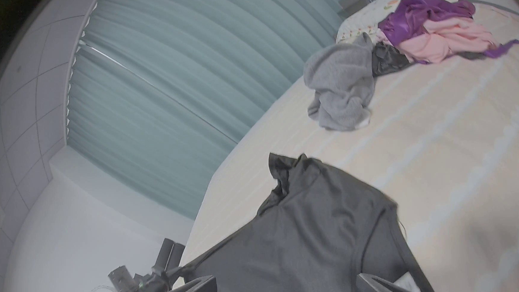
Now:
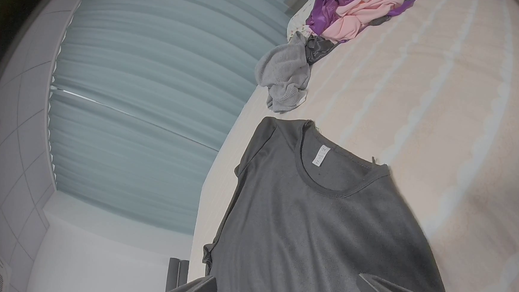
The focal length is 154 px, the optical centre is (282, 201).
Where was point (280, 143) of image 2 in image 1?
[325, 177]
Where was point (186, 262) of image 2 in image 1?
[181, 246]
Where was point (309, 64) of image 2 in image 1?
[373, 76]
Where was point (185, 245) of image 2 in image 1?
[184, 228]
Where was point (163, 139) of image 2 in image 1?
[182, 117]
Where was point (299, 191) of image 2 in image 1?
[347, 274]
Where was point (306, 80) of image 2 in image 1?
[369, 95]
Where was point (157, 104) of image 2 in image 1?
[183, 81]
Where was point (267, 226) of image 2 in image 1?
out of view
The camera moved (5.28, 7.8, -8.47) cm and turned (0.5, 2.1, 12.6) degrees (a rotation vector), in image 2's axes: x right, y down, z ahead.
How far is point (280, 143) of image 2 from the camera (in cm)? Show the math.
Same point in image 1: (325, 177)
Lens distortion: small
Corrected for the turn = (325, 177) rotated by (-0.5, -2.1, -12.6) degrees = (313, 170)
Parallax in x = 313 - 280 = 33 px
Pixels from centre = 313 - 282 = 31 px
Depth = (focal length * move right - pixels from centre * move ahead) / parallax = (154 * 5.28 - 31 * (-8.47)) / 33 = (813.12 - (-262.57)) / 33 = 1075.69 / 33 = 32.6 cm
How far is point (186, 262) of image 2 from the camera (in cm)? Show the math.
Same point in image 1: (181, 246)
Lens distortion: too large to triangulate
Estimated depth ≈ 204.1 cm
